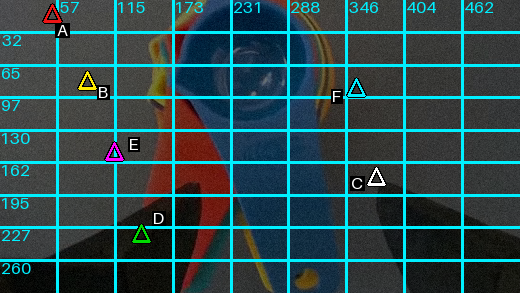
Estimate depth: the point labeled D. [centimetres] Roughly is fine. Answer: ~7 cm
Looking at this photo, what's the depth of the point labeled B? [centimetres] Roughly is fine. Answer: ~20 cm
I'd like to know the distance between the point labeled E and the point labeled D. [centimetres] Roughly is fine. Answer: ~15 cm
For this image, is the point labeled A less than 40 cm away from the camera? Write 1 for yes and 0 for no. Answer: 1
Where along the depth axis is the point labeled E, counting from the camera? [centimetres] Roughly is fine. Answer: ~20 cm
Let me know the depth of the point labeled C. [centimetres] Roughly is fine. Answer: ~19 cm
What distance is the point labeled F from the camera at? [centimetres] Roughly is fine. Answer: ~19 cm
